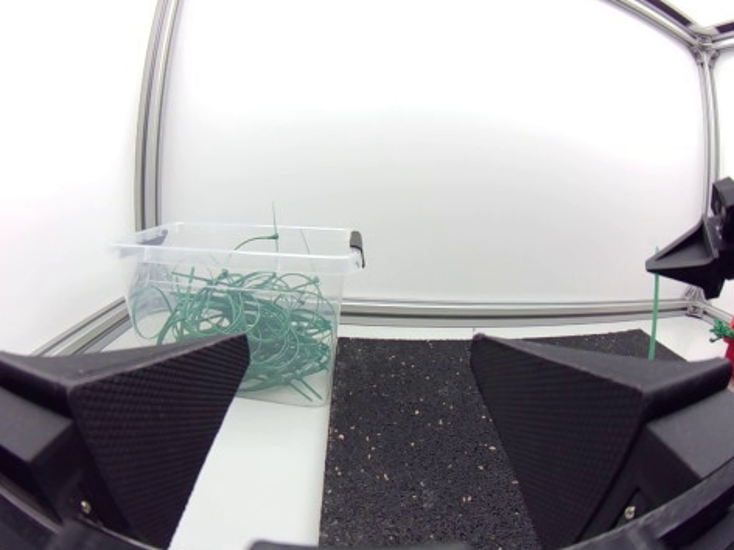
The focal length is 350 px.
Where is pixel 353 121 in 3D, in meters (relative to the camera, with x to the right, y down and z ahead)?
(-0.022, -0.263, 0.566)

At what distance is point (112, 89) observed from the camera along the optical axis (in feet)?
1.312

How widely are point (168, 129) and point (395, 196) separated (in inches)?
17.68

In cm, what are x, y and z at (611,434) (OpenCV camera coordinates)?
(3.5, 2.4, 3.8)

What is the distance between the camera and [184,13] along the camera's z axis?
0.485 metres

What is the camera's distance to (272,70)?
53.4cm

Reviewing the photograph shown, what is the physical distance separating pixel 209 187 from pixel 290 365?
40.1 cm

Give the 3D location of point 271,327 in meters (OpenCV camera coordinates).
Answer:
(-0.093, 0.052, 0.335)

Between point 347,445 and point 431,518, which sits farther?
point 347,445

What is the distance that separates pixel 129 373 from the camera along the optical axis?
0.152 feet

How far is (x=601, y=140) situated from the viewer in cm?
58.3

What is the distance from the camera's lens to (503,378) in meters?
0.072

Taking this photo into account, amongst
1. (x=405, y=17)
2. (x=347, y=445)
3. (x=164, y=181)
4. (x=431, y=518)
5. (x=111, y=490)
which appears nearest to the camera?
(x=111, y=490)

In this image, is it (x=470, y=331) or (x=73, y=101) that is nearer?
(x=73, y=101)

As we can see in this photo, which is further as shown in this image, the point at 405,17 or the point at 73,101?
the point at 405,17

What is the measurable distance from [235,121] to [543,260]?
644 mm

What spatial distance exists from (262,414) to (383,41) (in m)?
0.609

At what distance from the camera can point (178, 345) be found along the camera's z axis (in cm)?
6.5

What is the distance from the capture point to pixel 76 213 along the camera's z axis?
380mm

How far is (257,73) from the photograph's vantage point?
1.750 ft

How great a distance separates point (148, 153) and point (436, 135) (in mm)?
520

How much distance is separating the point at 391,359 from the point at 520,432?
413 millimetres

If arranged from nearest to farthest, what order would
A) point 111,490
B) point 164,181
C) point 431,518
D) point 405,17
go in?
point 111,490 → point 431,518 → point 405,17 → point 164,181
